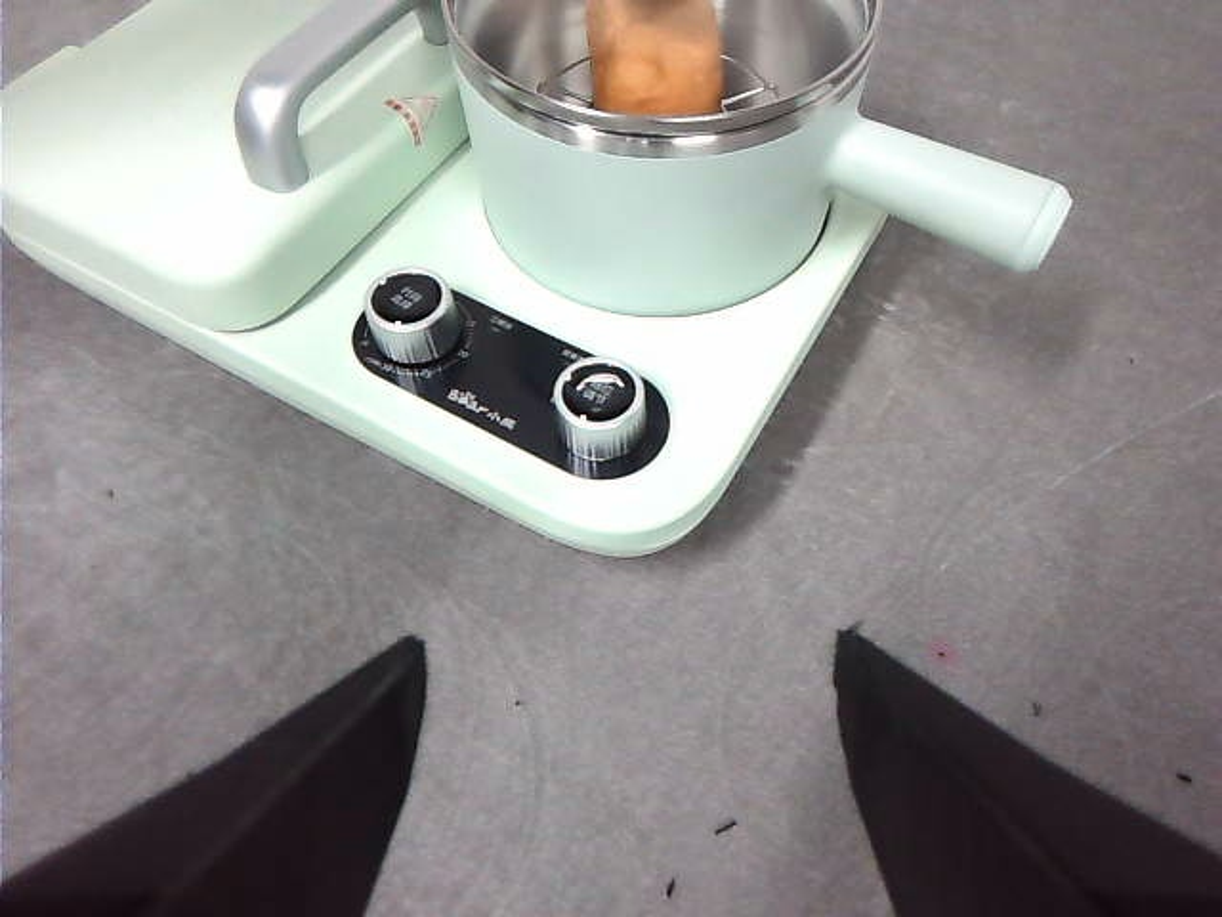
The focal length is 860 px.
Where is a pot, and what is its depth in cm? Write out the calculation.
Location: (634, 214)
Edge pixels: (476, 157), (980, 157)
Apparent span = 980 - 476 = 504 px
Actual span ~ 18.6 cm
Distance from the camera = focal length * actual span / apparent span = 860 * 18.6 / 504 = 31.7 cm
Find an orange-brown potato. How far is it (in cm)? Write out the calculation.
Location: (655, 48)
Edge pixels: (592, 58), (718, 58)
Apparent span = 718 - 592 = 126 px
Actual span ~ 4.8 cm
Distance from the camera = focal length * actual span / apparent span = 860 * 4.8 / 126 = 32.8 cm
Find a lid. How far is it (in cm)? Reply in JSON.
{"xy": [134, 195], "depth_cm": 33.8}
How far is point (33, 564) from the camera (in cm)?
35.3
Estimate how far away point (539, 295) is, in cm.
35.6
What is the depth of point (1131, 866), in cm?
6.9
